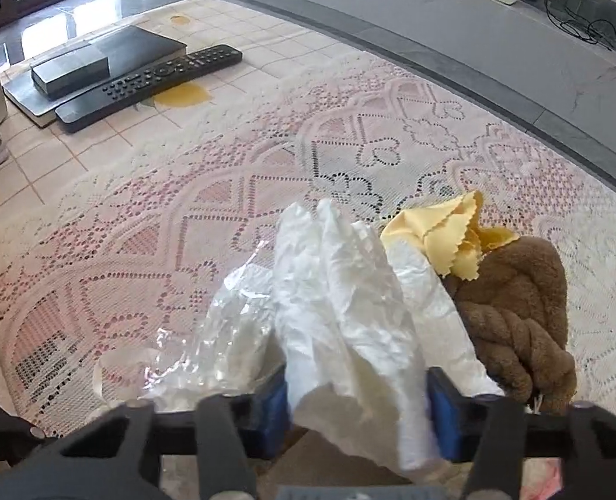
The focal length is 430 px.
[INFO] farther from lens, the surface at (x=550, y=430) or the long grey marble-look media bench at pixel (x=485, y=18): The long grey marble-look media bench at pixel (x=485, y=18).
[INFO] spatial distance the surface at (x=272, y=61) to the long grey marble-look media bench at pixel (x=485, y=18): 125.7 cm.
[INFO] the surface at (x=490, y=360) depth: 20.4 cm.
